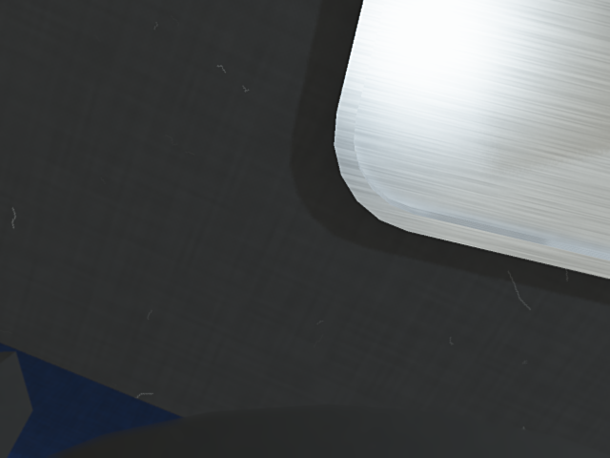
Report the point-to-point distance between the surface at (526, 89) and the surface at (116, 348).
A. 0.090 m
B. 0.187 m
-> B
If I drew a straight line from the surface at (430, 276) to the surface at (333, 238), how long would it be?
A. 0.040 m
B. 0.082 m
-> A
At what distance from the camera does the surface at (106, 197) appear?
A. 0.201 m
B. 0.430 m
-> A
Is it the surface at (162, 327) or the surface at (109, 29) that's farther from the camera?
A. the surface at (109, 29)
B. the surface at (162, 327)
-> B
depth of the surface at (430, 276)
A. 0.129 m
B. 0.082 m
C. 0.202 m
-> C
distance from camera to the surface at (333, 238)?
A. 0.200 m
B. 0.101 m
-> A
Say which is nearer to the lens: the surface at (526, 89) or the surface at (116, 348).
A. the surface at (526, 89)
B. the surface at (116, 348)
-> A
